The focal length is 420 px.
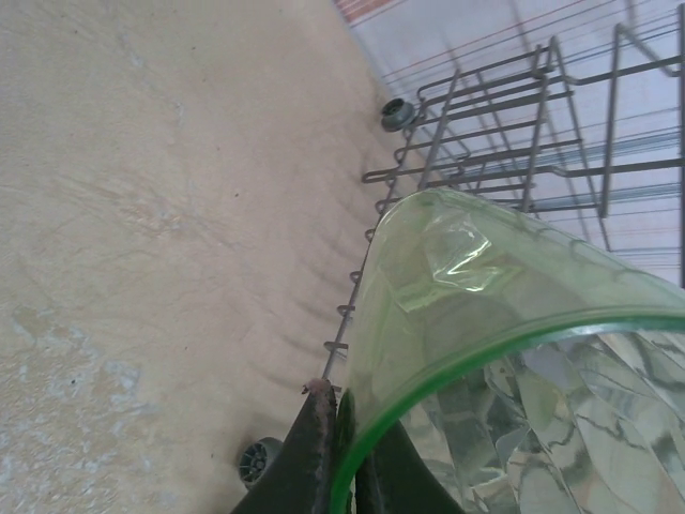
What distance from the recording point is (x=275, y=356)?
31.1 cm

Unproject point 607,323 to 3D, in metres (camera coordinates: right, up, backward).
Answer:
(0.043, -0.011, -0.066)

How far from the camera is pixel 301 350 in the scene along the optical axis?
33.1 cm

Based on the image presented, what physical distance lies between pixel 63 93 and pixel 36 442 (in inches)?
6.77

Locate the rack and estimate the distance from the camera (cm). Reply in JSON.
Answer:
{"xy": [503, 118], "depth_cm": 46.6}

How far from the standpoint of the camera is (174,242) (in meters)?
0.254

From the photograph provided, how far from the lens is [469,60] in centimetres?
42.2

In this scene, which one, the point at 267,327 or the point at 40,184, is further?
the point at 267,327

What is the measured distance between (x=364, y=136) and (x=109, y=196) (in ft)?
0.821

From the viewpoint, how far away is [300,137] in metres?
0.340

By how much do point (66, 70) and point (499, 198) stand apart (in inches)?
20.09

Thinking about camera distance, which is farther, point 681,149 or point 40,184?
point 681,149

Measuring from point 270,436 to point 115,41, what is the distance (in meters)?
0.273

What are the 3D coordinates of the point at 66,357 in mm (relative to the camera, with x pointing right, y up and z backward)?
(-136, -51, -207)

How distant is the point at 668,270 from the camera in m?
0.611

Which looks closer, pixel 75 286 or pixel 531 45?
pixel 75 286

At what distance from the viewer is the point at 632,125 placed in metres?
0.431

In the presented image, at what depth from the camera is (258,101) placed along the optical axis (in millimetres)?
309
